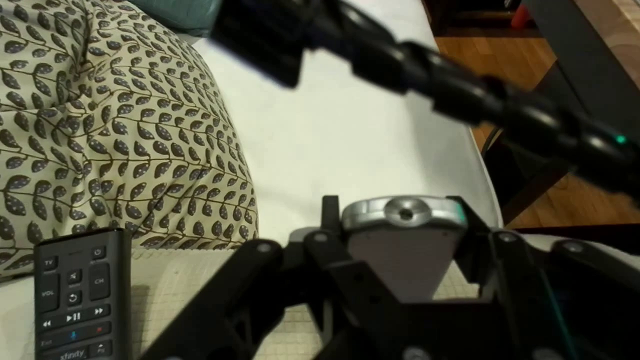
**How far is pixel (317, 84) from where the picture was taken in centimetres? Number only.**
62.1

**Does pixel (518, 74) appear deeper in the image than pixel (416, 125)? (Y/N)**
Y.

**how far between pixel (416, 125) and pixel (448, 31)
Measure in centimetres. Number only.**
117.8

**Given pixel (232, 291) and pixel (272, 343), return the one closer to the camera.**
pixel (232, 291)

